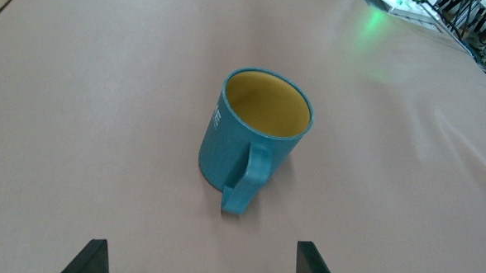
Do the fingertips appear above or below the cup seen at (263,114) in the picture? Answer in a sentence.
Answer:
The fingertips appear below the cup seen at (263,114) in the picture.
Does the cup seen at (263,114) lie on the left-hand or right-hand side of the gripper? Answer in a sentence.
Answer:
Compared with the jaws, the cup seen at (263,114) is off to the right.
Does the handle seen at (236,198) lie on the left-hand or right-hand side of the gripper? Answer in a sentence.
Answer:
Compared with the jaws, the handle seen at (236,198) is off to the right.
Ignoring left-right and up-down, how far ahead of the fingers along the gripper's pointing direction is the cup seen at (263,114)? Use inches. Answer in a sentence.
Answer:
The approach depth from the fingertips to the cup seen at (263,114) is about 6.0 inches.
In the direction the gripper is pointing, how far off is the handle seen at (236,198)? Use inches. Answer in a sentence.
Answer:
The approach-axis offset between the TCP and the handle seen at (236,198) is 3.7 inches.
